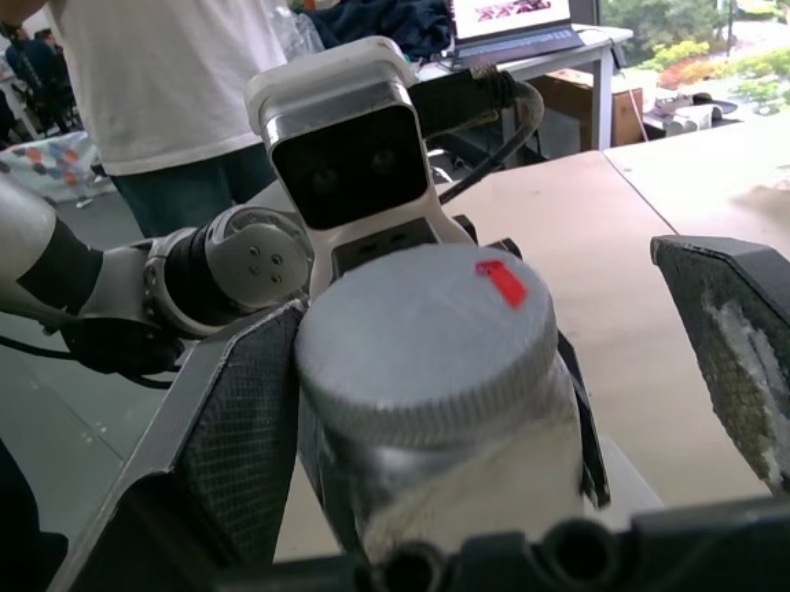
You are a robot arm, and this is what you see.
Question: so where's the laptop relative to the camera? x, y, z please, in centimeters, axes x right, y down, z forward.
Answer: (21.7, -72.1, 146.7)

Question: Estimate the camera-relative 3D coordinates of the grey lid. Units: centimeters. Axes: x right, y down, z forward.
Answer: (-0.2, 1.4, 8.8)

